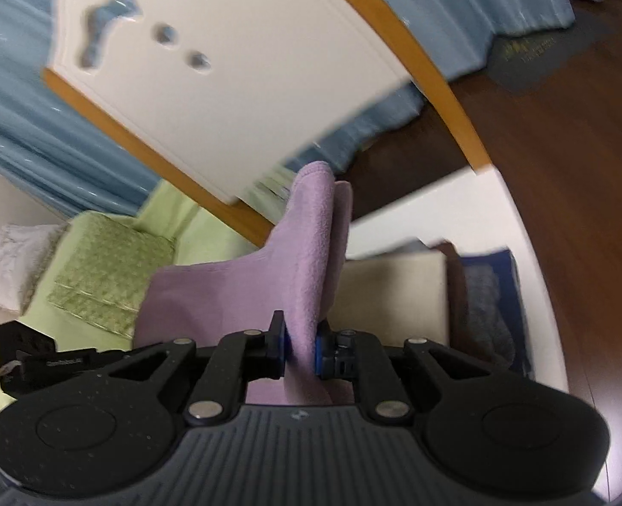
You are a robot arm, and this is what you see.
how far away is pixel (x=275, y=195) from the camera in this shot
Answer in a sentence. The depth is 95.1 centimeters.
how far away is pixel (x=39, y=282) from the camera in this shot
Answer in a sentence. The depth is 77.6 centimeters.
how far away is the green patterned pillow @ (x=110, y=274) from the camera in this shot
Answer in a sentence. The depth is 79.4 centimeters.
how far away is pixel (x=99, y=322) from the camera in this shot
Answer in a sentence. The depth is 78.9 centimeters.
